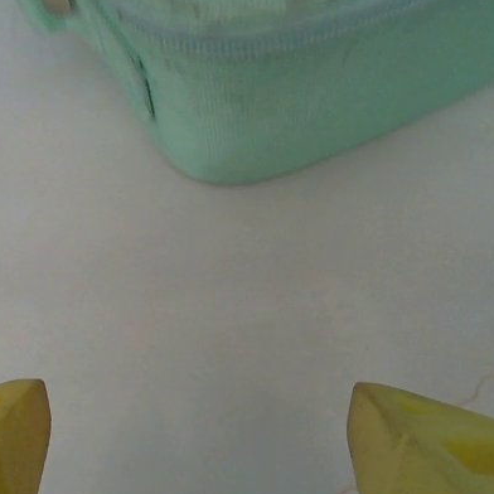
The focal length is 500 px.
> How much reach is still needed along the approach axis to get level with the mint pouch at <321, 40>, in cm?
5.7
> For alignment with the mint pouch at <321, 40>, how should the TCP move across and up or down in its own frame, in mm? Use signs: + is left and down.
[-29, -60]
